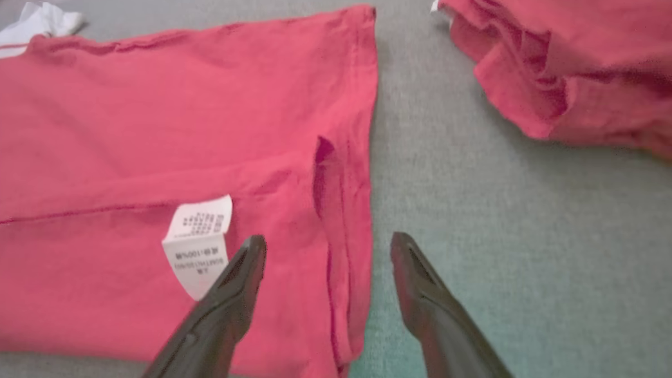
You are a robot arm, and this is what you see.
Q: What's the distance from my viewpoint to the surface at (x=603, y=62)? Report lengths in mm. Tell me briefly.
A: It's 137 millimeters away.
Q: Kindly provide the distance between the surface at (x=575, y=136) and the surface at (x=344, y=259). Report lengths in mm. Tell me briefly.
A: About 117 millimeters, straight-line.
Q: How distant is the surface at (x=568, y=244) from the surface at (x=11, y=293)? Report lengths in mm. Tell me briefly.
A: Roughly 276 millimeters.
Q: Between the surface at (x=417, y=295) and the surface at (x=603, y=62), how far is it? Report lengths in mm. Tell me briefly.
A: My estimate is 133 millimeters.
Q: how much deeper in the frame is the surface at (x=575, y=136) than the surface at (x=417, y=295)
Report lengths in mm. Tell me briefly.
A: My estimate is 66 millimeters.
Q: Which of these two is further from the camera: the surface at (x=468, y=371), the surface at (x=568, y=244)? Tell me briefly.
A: The surface at (x=568, y=244) is the farther one.
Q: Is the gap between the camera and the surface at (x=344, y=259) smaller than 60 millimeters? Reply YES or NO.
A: NO
